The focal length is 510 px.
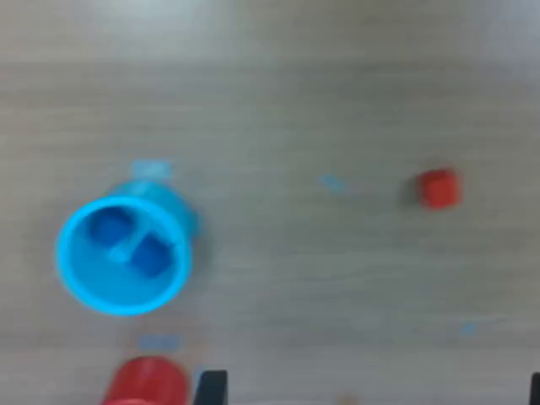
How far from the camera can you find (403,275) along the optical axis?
19.38 inches

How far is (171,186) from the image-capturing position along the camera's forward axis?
1.497 feet

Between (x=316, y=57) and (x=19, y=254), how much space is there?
31.9 centimetres

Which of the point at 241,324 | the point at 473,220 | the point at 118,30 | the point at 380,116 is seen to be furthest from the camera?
the point at 241,324

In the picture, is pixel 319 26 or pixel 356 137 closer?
pixel 319 26

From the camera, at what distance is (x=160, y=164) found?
449mm

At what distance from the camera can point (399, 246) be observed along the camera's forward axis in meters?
0.481

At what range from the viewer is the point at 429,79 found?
426 millimetres

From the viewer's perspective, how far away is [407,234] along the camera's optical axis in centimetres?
47.7

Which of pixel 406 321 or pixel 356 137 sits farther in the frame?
pixel 406 321

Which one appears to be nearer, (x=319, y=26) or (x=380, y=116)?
(x=319, y=26)

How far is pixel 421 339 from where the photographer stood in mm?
518

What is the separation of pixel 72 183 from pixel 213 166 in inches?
4.88

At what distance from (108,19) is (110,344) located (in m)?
0.305

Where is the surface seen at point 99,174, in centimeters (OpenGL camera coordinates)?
(-14.7, 2.6, -45.1)

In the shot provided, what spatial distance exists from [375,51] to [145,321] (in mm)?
327

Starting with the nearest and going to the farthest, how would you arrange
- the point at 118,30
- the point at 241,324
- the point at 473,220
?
the point at 118,30 → the point at 473,220 → the point at 241,324

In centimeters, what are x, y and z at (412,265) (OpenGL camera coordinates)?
(13.5, -5.8, -48.8)

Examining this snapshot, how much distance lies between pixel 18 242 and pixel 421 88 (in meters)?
0.379

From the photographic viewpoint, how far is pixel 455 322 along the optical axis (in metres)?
0.512

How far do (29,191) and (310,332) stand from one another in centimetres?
29.2

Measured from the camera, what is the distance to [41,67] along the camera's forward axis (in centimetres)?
41.8

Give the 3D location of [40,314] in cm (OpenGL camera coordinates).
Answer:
(-22.0, -10.6, -50.1)
